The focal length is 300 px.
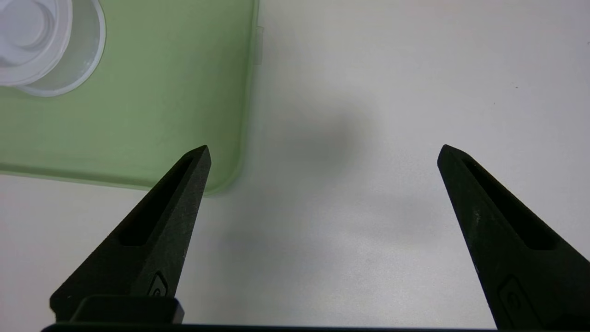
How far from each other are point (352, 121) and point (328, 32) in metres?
0.07

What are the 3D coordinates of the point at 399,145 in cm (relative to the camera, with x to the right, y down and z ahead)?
(7.9, -1.7, 23.2)

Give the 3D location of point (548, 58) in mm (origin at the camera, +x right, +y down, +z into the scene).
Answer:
(190, -83, 225)

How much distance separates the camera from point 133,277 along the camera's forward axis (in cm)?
6.3

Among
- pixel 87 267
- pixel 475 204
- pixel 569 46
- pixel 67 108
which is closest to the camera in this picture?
pixel 87 267

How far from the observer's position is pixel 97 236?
249 millimetres

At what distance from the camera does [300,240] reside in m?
0.24

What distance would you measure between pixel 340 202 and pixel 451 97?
4.63 inches

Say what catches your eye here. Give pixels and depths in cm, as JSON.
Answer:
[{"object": "tray", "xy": [161, 115], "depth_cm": 24.7}, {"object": "white container", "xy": [42, 42], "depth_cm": 23.2}]

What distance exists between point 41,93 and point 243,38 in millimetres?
180

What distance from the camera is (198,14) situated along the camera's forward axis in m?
0.25

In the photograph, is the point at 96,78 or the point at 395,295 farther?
the point at 96,78

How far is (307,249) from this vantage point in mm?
235

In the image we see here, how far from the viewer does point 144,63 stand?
24.9 cm

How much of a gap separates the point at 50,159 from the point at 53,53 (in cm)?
9.0

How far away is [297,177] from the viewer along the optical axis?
9.33 inches

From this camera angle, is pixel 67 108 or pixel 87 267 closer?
pixel 87 267

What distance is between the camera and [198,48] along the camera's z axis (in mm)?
245
